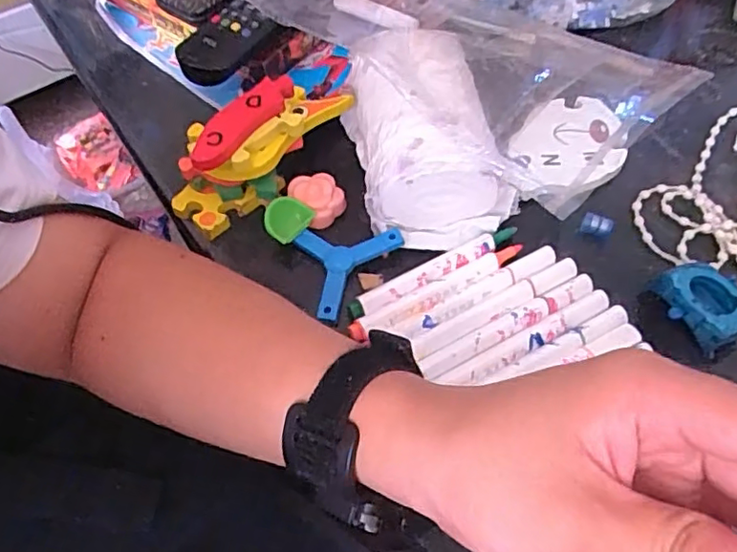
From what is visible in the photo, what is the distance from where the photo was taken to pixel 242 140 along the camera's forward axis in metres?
0.346

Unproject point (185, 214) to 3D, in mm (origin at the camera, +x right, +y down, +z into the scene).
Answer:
(-117, -40, 374)

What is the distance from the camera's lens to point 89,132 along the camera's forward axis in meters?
0.638

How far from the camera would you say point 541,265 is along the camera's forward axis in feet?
1.134

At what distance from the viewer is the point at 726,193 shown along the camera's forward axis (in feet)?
1.231

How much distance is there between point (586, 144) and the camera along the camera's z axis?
1.286ft

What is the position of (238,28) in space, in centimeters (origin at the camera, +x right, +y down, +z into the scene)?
(-9.2, -17.5, 40.9)

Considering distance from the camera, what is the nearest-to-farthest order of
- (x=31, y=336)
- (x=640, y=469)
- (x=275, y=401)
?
(x=640, y=469)
(x=275, y=401)
(x=31, y=336)

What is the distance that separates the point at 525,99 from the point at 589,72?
10.5 centimetres

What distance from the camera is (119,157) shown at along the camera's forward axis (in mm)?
627

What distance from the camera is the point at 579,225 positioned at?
364 mm

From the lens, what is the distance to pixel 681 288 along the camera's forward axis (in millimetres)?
317

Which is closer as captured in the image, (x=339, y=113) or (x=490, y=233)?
(x=490, y=233)

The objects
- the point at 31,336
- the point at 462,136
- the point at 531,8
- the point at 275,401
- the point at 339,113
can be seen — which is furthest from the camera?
the point at 531,8

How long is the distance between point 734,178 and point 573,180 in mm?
100

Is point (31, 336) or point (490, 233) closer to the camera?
point (31, 336)

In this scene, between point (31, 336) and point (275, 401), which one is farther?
point (31, 336)

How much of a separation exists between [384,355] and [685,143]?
0.914 feet

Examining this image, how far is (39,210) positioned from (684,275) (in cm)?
33.1

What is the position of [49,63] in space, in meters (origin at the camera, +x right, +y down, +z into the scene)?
(-0.454, -0.302, 0.814)

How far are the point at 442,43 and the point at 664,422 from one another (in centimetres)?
27.7

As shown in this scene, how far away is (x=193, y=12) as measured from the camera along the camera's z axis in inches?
16.57

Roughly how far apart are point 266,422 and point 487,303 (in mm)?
142
